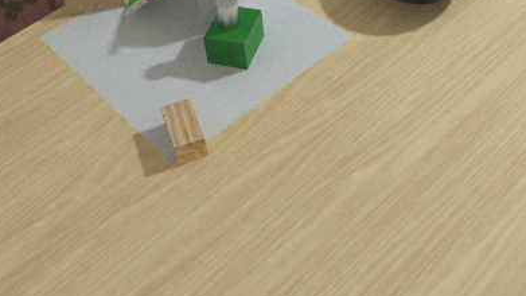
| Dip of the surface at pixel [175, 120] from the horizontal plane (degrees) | 1 deg |
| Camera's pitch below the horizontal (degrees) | 50 deg |
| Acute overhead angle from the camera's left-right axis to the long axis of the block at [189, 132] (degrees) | 71 deg |
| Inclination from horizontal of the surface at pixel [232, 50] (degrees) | 90 deg |
